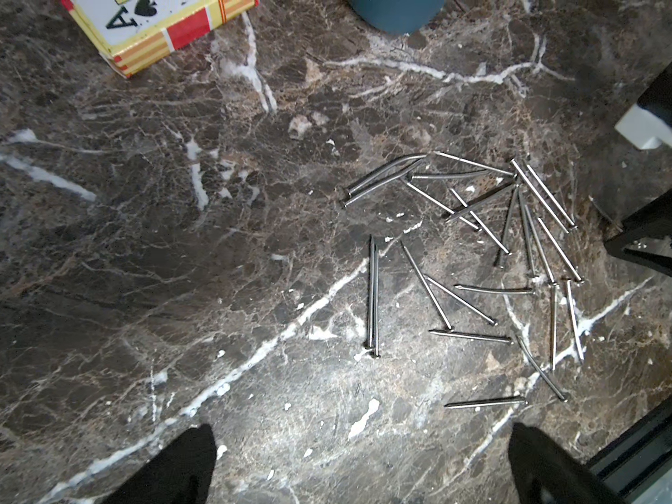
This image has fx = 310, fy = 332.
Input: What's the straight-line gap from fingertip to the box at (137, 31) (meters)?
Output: 0.212 m
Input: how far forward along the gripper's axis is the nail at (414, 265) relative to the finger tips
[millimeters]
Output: 142 mm
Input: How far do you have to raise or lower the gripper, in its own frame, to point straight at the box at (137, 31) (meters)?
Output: up 0.118 m
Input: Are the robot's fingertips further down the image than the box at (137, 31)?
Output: yes
